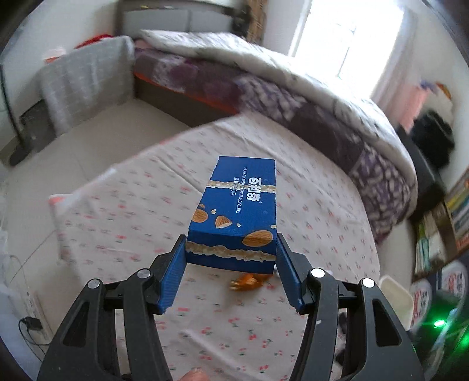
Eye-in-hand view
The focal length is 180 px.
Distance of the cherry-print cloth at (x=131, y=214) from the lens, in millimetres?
288 millimetres.
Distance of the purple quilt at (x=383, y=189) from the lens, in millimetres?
438 millimetres.
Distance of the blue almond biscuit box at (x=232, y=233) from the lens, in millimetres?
105 millimetres.
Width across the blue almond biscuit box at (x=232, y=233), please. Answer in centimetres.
5.3 centimetres.
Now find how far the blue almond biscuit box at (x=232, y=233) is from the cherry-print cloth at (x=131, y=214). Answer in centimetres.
25.7 centimetres.
